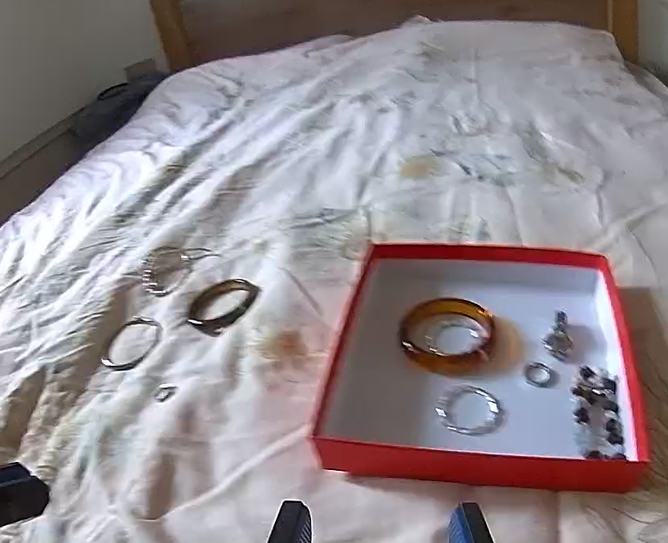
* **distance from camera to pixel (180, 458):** 34.4 cm
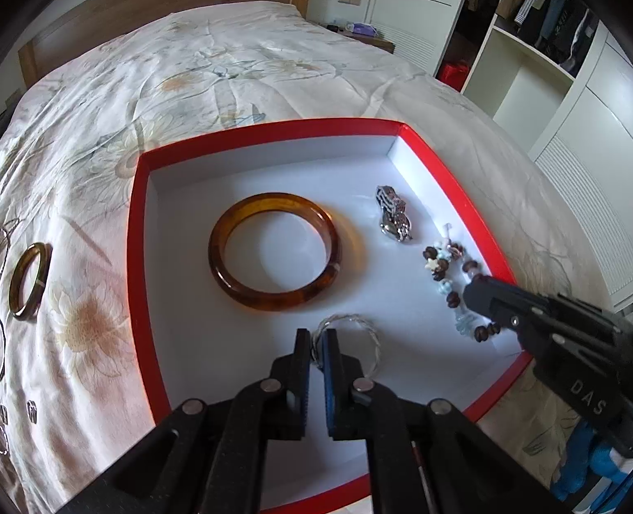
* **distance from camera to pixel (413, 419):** 6.2 cm
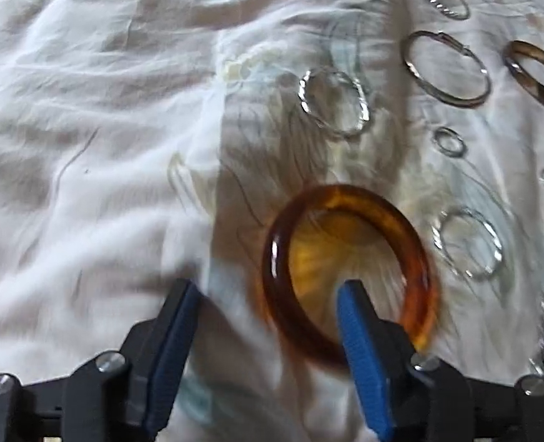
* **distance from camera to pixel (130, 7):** 18.9 cm
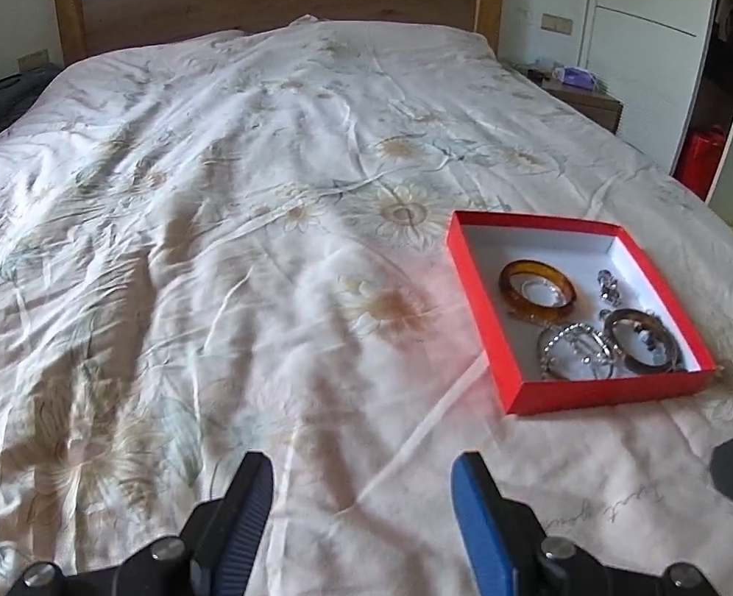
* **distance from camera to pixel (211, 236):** 45.5 cm
